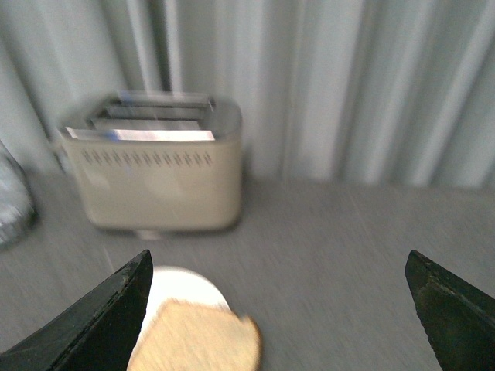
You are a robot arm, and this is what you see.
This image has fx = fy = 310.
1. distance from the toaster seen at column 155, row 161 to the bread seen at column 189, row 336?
21.9 centimetres
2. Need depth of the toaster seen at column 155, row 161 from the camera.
40.8 centimetres
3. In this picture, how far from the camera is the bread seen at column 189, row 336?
33.8 centimetres
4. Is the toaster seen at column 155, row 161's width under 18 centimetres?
No
